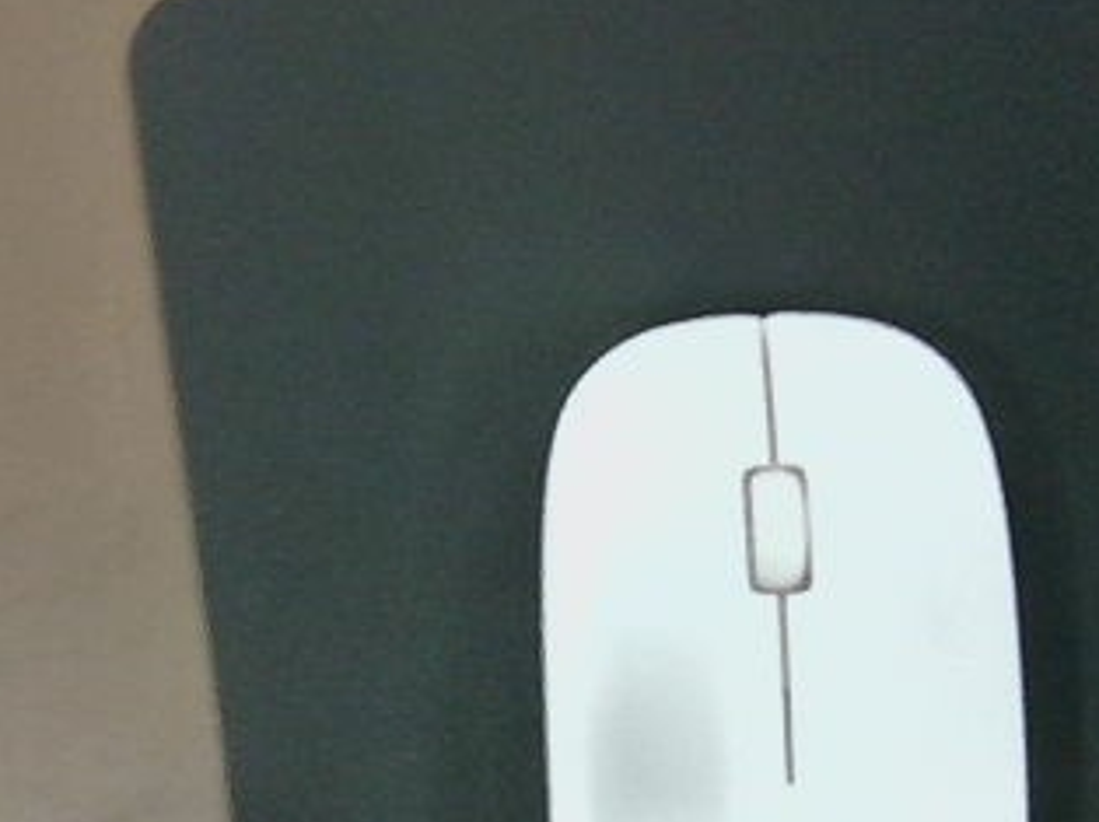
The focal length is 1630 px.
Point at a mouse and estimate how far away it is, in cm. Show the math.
Pixel: (778, 578)
Opposite edges: (548, 760), (1024, 741)
Apparent size = sqrt((1024 - 548)^2 + (760 - 741)^2) = 476 px
Real size: about 5.8 cm
Depth = focal length * real size / apparent size = 1630 * 5.8 / 476 = 19.9 cm
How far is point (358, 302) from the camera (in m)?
0.215
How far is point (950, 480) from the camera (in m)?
0.197
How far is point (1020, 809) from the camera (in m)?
0.198
